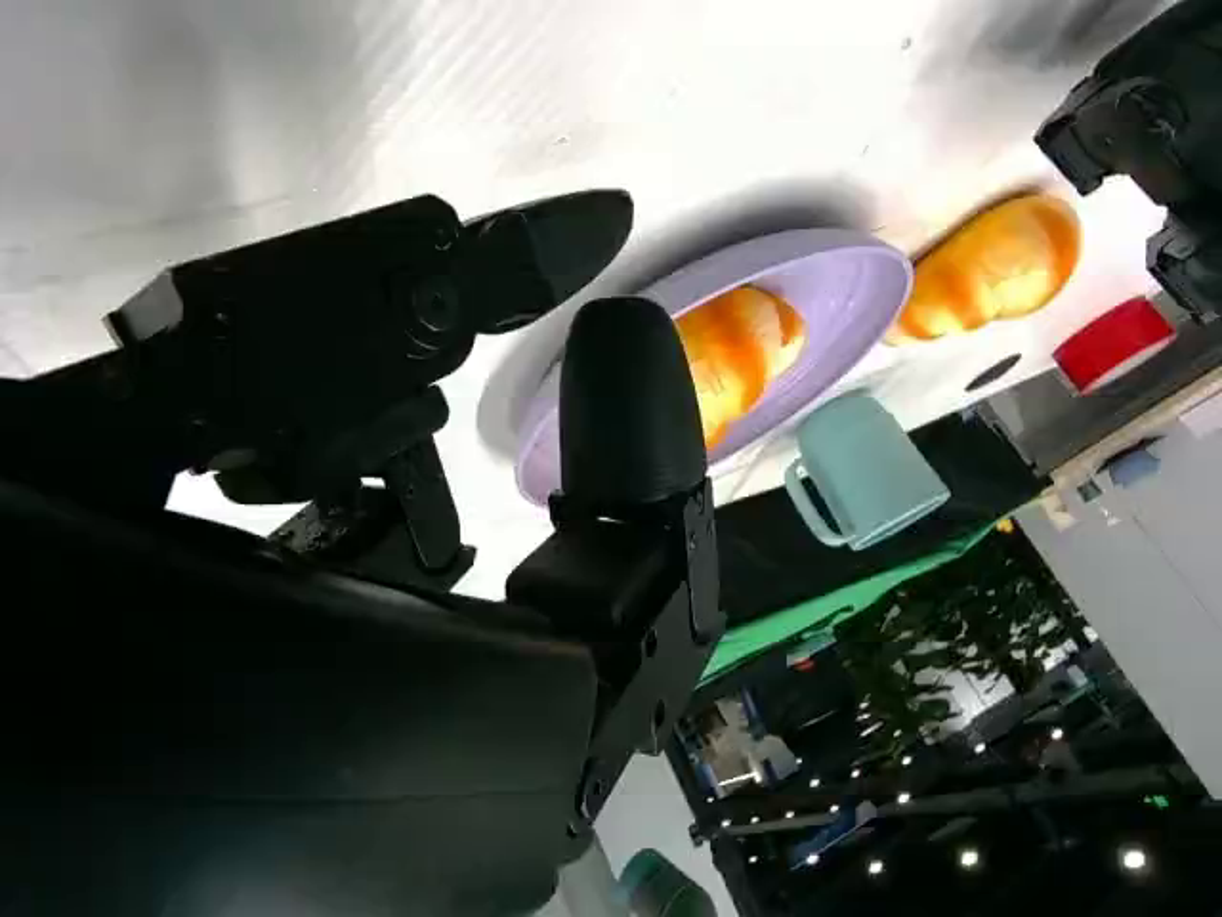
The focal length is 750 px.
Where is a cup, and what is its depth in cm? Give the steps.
Pixel: (875, 486)
Edges: (801, 515), (907, 436)
Size in pixels = sqrt((907 - 801)^2 + (515 - 436)^2) = 132 px
Actual size: about 9.4 cm
Depth = focal length * actual size / size in pixels = 750 * 9.4 / 132 = 53.4 cm
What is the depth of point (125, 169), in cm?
14.9
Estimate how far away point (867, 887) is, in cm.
410.7
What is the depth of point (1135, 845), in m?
3.539
